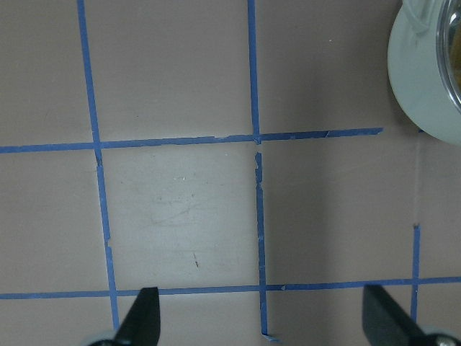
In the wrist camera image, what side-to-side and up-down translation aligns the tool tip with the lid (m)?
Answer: 0.216 metres to the right, 0.144 metres up
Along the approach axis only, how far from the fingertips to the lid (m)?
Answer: 0.203 metres
